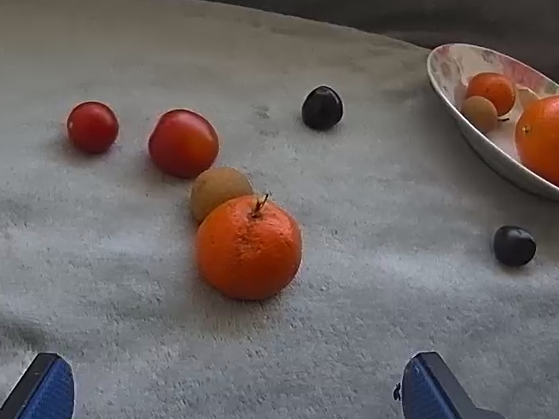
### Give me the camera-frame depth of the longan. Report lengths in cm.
~22.2 cm.

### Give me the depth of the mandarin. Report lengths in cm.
~18.9 cm.

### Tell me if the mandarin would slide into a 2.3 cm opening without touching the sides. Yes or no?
No.

